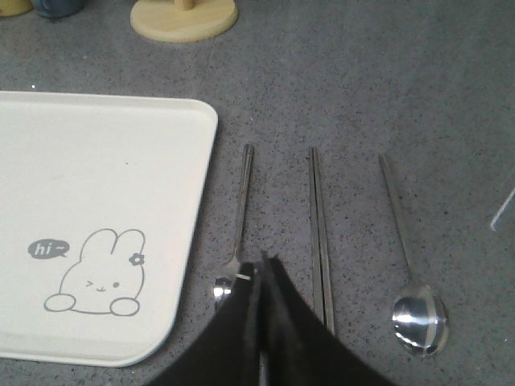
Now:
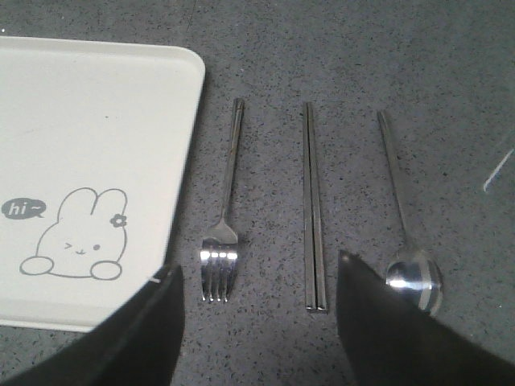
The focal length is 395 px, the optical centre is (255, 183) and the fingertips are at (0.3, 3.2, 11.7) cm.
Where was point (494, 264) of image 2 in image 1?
[497, 298]
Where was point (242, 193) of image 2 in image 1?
[253, 232]
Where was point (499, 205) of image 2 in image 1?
[499, 242]
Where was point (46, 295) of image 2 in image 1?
[68, 331]
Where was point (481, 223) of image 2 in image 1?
[483, 259]
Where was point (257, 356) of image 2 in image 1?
out of view
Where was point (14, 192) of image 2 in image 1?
[40, 234]
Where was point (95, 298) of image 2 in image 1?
[114, 334]
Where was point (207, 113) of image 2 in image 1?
[219, 158]
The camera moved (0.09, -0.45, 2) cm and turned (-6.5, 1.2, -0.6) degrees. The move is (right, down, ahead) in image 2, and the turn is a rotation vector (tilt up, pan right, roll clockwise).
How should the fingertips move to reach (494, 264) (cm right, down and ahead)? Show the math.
Match in image 1: (497, 298)
Lens distortion: small
Without the rotation = (497, 298) rotated by (6.5, -1.2, 0.6) degrees = (479, 252)
Parallax in x = 479 - 494 = -15 px
Pixels from centre = 479 - 255 = 224 px
Depth = (focal length · move right - pixels from centre · move ahead) / parallax = (395 · 0.09 - 224 · 2) / (-15) = (35.55 - 448) / (-15) = -412.45 / (-15) = 27.5 cm
Right of the camera ≈ 16.5 cm
Down from the camera ≈ 5.5 cm
From the fingertips = (right, down, depth) - fingertips = (16.5, 5.5, 27.5) - (0.3, 3.2, 11.7) = (16.2, 2.3, 15.8) cm
Between the fingers? no
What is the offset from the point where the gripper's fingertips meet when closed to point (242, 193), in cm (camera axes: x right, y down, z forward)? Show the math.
Match in image 1: (253, 232)
Lens distortion: small
Without the rotation = (253, 232) rotated by (6.5, -1.2, 0.6) degrees = (244, 187)
Parallax in y = 187 - 193 = -6 px, too small to triangulate
Depth ≈ 30.4 cm
Right of the camera = (x - centre x) · depth / focal length = (242 - 255) · 30.4 / 395 = -1.0 cm
Down from the camera = (y - centre y) · depth / focal length = (193 - 183) · 30.4 / 395 = 0.8 cm
From the fingertips = (right, down, depth) - fingertips = (-1.0, 0.8, 30.4) - (0.3, 3.2, 11.7) = (-1.3, -2.4, 18.7) cm
Between the fingers? no
